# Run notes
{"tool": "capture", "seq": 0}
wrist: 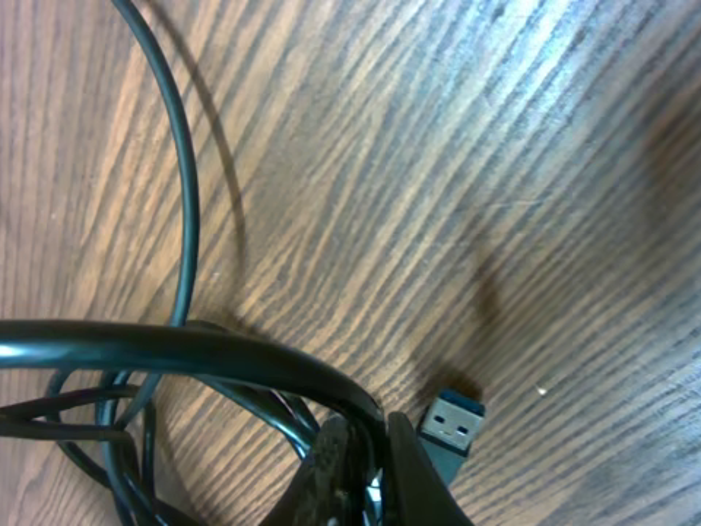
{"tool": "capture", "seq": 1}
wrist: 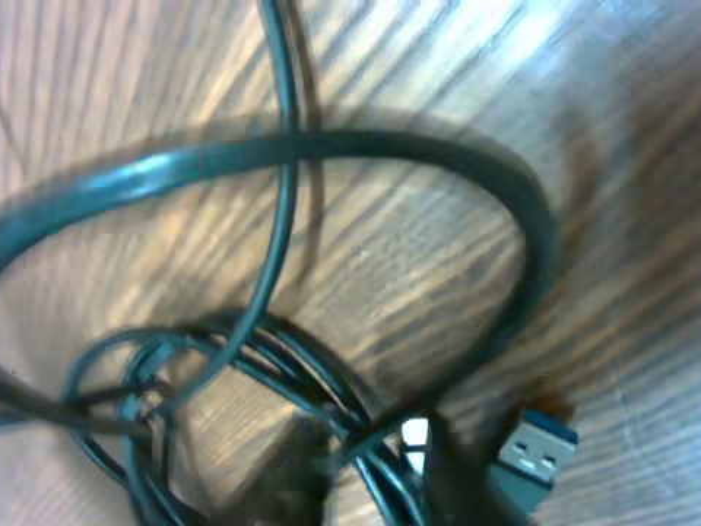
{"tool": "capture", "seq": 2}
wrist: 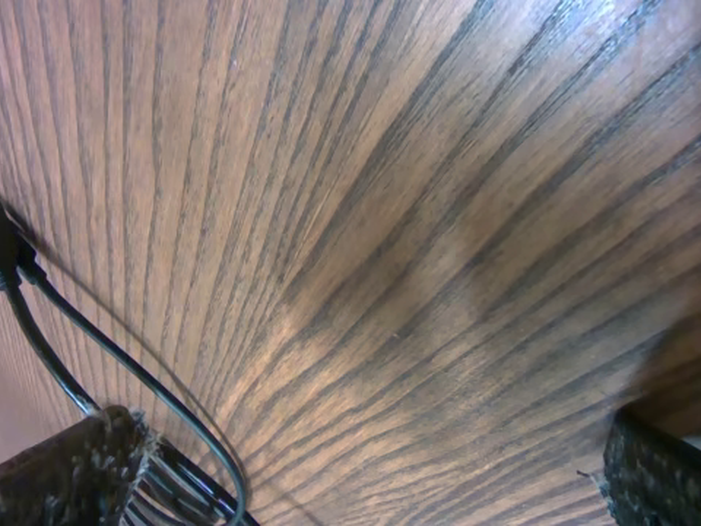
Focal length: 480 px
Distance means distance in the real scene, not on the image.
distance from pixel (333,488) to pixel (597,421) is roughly 0.11 m
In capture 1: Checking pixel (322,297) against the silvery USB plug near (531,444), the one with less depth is the silvery USB plug near (531,444).
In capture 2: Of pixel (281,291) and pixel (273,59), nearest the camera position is pixel (273,59).
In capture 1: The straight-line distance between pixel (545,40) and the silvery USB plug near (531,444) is 0.08 m.
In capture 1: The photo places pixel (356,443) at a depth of 0.12 m.
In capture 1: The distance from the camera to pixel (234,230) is 0.13 m.
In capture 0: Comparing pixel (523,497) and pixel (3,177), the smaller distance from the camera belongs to pixel (523,497).
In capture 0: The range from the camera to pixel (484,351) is 0.11 m.
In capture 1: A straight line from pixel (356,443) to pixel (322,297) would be 0.04 m long.
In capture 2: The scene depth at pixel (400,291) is 0.11 m.
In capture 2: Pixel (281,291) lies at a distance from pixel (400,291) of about 0.04 m.
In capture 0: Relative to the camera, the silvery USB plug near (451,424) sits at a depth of 0.12 m.
